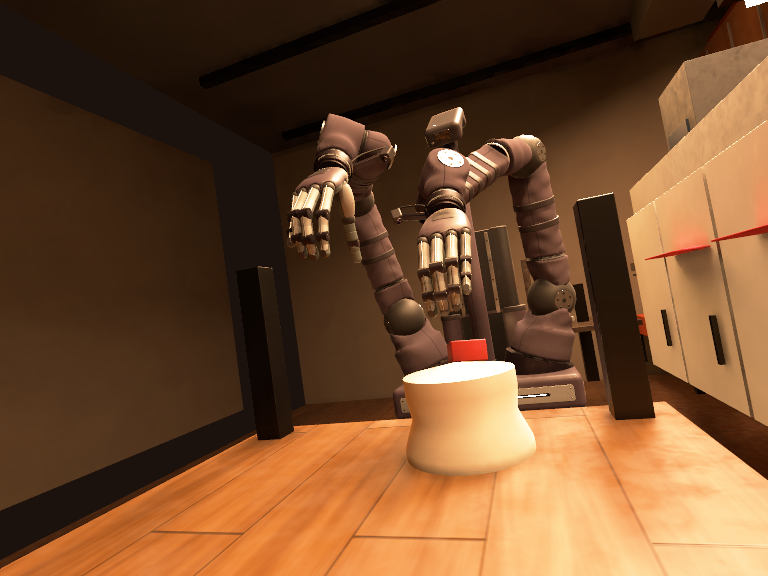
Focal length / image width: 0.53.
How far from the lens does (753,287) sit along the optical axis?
1.25m

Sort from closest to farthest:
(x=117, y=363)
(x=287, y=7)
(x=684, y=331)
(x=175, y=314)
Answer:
(x=684, y=331) → (x=287, y=7) → (x=117, y=363) → (x=175, y=314)

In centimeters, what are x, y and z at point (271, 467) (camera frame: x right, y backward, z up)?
(-16.4, -61.5, -26.2)

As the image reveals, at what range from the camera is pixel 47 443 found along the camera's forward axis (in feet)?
11.70

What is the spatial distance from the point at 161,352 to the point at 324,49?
365.4 centimetres

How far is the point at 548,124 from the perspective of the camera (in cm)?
473.7

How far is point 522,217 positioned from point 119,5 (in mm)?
3490

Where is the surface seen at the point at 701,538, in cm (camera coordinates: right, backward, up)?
(23.2, -30.8, -18.3)

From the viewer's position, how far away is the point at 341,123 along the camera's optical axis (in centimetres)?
73.1

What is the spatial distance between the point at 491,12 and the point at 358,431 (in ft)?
13.27

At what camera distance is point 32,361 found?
355.9 cm

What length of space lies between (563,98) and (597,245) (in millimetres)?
4873

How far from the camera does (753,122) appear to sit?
1213 mm

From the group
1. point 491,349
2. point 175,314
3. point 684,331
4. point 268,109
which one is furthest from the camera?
point 175,314

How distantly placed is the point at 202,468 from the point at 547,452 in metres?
0.51

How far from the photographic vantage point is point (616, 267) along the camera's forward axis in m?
0.60

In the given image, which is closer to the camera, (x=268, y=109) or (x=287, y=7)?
(x=287, y=7)

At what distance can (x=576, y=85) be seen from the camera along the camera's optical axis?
4651mm

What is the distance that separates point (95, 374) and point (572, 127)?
5.54 m

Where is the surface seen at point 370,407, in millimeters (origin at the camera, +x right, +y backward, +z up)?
(-156, -4868, -1380)

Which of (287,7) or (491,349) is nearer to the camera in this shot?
(491,349)

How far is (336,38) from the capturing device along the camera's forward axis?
350.2 cm
